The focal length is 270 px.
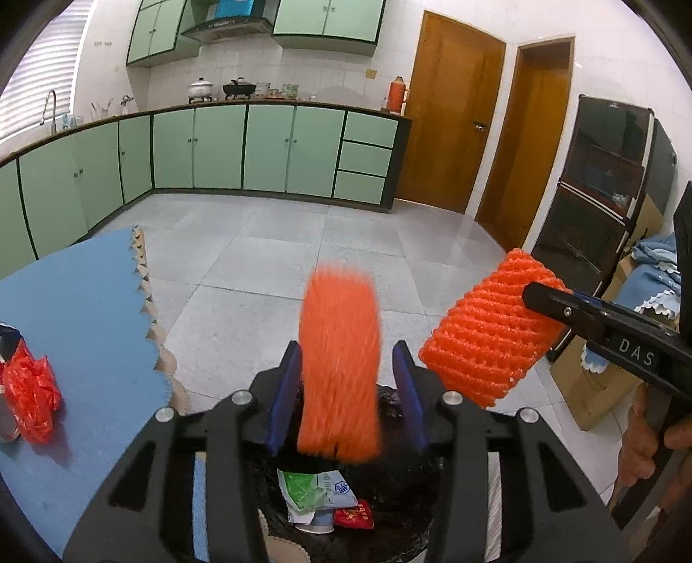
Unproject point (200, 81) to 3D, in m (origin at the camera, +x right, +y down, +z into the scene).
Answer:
(-1.277, -1.745, 1.504)

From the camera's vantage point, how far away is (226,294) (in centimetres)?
99.9

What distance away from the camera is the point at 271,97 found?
1611 millimetres

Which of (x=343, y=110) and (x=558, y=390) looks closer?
(x=558, y=390)

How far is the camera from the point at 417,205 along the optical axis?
8.041 ft

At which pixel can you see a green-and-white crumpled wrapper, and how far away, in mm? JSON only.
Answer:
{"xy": [318, 490], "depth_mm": 398}

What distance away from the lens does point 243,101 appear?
1.496 meters

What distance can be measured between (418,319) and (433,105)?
6.801ft

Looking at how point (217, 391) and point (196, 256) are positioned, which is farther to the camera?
point (196, 256)

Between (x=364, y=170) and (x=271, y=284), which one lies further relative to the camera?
(x=364, y=170)

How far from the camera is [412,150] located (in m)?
2.237

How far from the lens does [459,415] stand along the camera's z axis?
7.2 cm

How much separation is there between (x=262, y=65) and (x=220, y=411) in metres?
2.703

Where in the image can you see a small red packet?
[355, 516]

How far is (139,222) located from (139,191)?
0.513 metres

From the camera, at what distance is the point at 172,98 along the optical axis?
5.732ft

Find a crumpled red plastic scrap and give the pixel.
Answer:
(30, 390)

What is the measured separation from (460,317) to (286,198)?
2.017 m

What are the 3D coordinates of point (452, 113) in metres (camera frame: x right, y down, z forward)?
(0.982, -1.621, 1.999)

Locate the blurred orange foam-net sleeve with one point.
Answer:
(341, 368)

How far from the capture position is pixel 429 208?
8.083 ft
